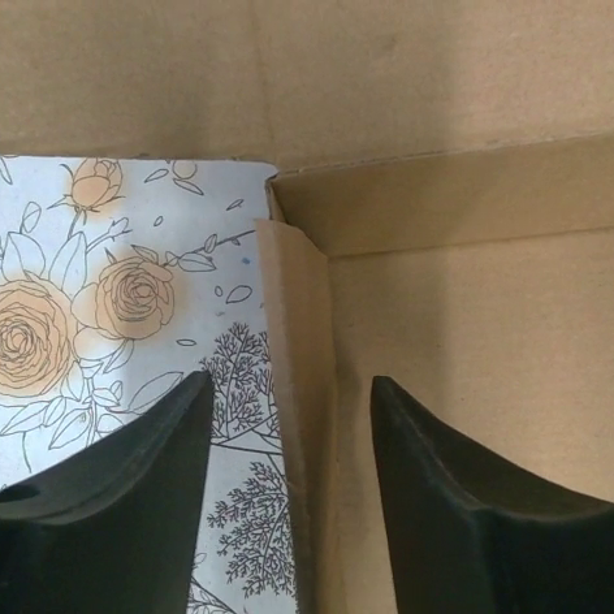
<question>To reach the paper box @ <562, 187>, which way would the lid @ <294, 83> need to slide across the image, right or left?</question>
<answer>right</answer>
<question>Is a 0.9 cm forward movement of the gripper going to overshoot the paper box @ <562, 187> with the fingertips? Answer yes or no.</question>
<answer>no</answer>
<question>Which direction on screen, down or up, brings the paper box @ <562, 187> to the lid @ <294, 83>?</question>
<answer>up</answer>
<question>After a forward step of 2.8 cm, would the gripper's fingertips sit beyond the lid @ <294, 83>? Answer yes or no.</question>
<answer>yes</answer>
